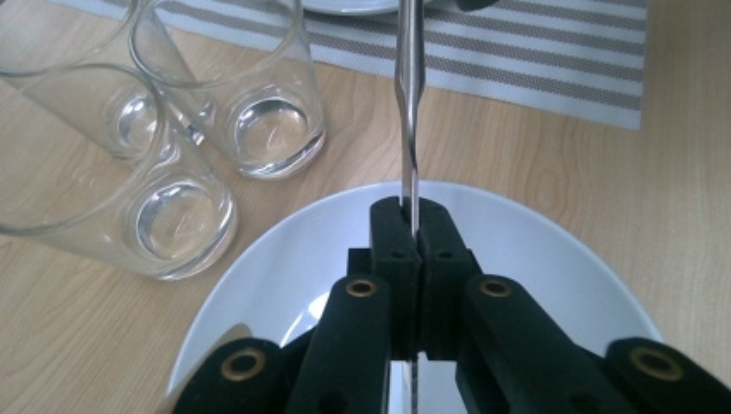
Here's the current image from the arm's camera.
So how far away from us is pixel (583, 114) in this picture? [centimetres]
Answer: about 22.1 cm
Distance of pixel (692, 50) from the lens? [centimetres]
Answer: about 23.5 cm
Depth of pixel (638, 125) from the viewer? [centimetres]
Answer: about 21.6 cm
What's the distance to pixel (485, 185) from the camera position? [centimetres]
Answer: about 20.8 cm
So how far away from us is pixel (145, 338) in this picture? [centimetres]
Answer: about 18.6 cm
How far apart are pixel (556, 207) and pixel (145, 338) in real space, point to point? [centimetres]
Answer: about 22.2 cm
